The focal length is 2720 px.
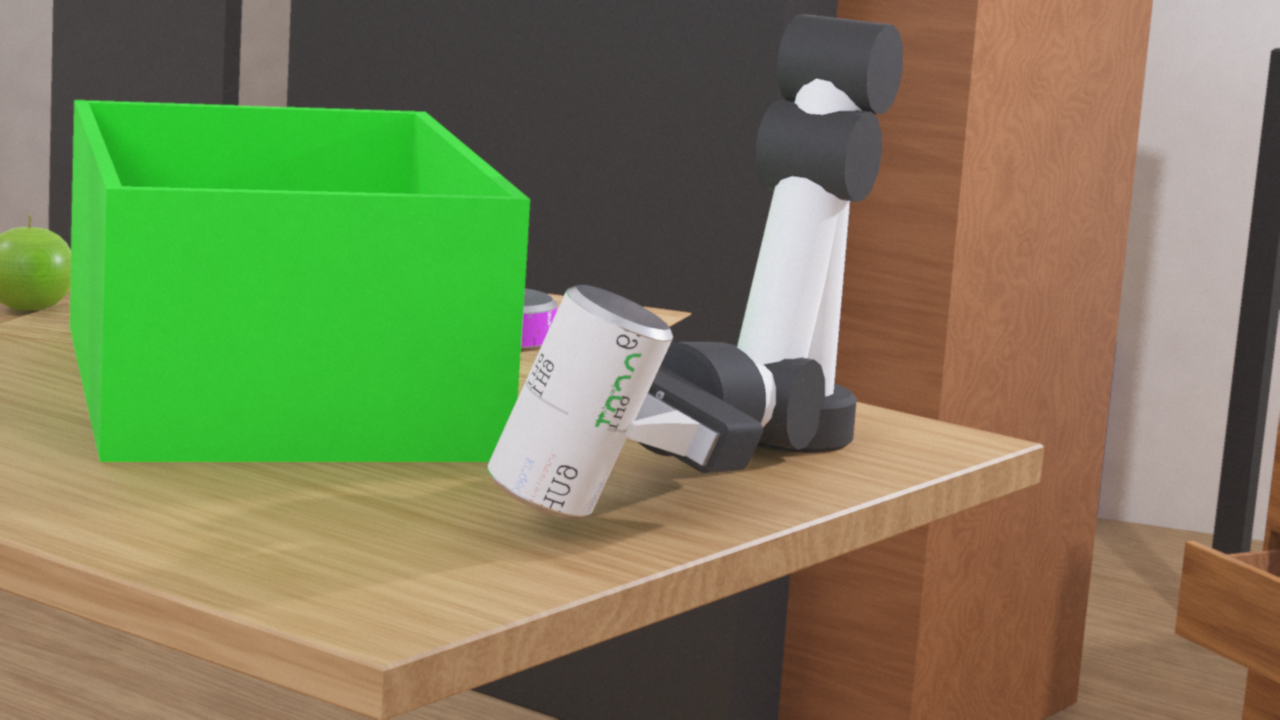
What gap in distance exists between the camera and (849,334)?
10.110ft

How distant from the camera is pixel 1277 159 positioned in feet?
11.887

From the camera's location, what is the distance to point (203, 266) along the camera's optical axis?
165.8 centimetres

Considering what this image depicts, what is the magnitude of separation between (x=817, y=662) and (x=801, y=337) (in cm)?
143.9

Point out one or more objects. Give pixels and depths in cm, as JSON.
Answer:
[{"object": "can", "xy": [579, 402], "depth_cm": 153.0}]

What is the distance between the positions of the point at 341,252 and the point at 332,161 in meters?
0.373

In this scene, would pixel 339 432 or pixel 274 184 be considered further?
pixel 274 184

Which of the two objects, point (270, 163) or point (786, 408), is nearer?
point (786, 408)

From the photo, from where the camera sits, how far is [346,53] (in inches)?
131.30

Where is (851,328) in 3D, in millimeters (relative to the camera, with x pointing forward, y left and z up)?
(3079, -239, 36)

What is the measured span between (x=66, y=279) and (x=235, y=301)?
43.4 centimetres

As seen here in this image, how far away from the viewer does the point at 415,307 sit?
5.568ft

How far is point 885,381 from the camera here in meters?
3.062

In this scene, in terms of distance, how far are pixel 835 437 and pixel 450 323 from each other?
0.927 ft

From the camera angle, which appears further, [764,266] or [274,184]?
[274,184]

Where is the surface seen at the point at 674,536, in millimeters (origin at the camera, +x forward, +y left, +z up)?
(1600, -20, -104)

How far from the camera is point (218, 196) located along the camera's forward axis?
1.651 m

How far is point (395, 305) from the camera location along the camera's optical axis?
1.694 m
